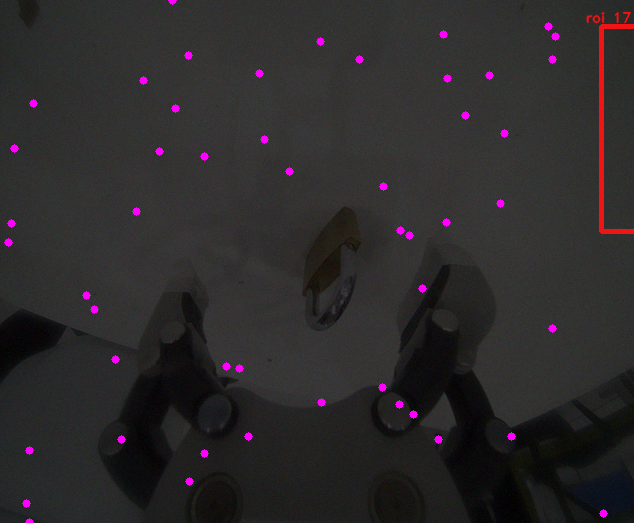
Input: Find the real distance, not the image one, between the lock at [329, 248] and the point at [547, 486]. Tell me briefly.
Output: Approximately 1942 mm.
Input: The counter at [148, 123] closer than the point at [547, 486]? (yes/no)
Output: Yes.
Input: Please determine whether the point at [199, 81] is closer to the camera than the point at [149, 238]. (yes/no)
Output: Yes.
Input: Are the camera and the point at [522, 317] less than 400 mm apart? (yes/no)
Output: Yes.
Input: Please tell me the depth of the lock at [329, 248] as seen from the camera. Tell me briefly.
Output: Roughly 117 mm.
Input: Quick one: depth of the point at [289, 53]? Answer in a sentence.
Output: It's about 93 mm away.
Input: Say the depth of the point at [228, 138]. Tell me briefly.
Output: 113 mm, roughly.
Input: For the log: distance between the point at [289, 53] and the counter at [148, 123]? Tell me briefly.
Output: 73 mm or so.
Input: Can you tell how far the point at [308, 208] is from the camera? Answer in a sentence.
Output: The point at [308, 208] sits about 134 mm away.
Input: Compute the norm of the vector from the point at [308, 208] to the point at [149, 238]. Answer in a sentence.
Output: I get 104 mm.
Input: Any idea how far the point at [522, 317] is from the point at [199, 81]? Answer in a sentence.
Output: It's about 265 mm.
